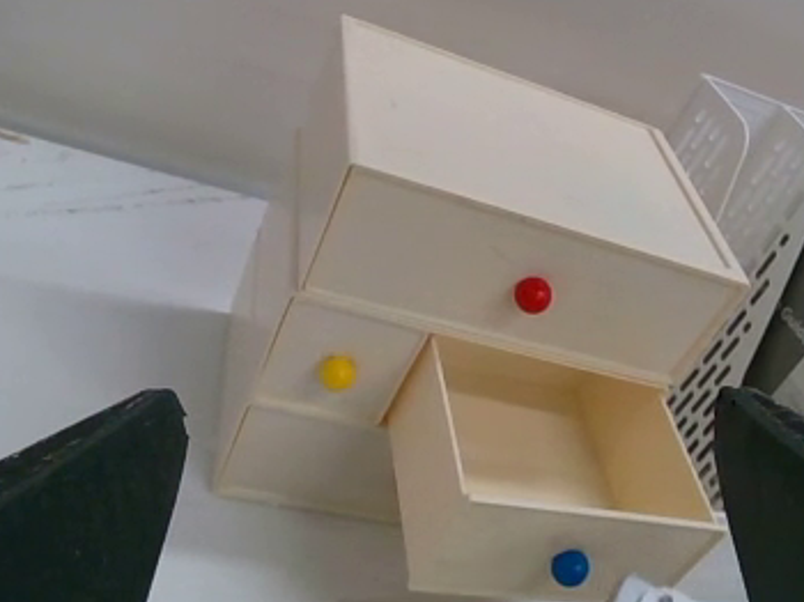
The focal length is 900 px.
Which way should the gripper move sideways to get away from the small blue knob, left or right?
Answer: Left.
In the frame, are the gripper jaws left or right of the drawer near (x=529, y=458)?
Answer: Left.
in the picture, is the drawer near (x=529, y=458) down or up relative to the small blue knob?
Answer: Up.
